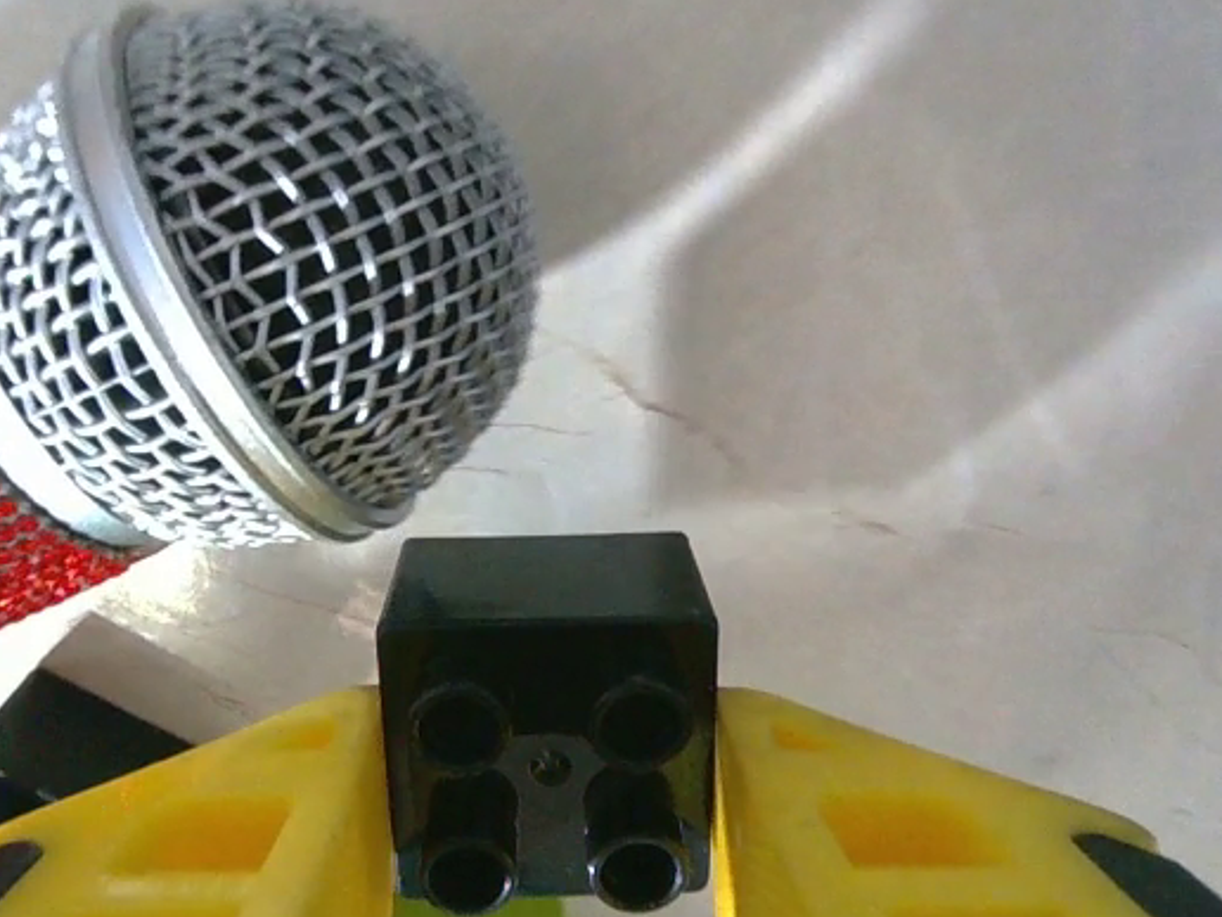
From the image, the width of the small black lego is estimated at 2.9 cm.
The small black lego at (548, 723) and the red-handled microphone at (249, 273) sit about 4.6 cm from each other.
